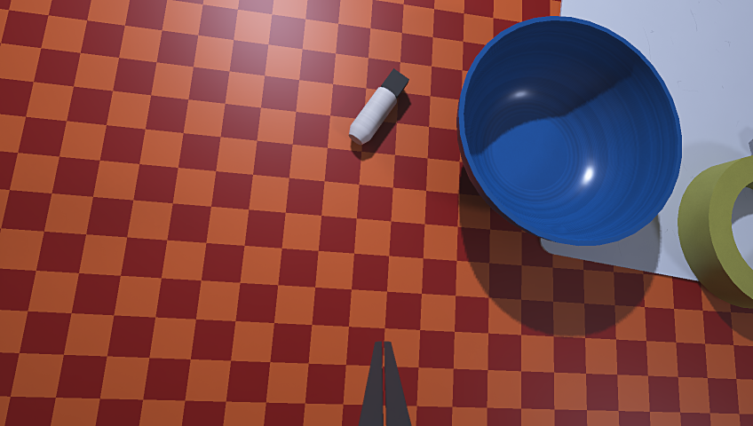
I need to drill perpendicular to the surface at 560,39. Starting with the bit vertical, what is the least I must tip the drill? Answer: 69 deg
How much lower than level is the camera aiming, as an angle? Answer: 78 deg
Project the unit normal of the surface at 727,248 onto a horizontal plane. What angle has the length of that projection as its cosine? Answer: 90 deg
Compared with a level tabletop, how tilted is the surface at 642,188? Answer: 68 deg
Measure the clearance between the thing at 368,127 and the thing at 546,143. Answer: 4.1 centimeters
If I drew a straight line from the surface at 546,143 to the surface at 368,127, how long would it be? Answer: 13.1 centimeters
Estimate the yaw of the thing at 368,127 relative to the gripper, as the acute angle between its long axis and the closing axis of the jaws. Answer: 55 deg
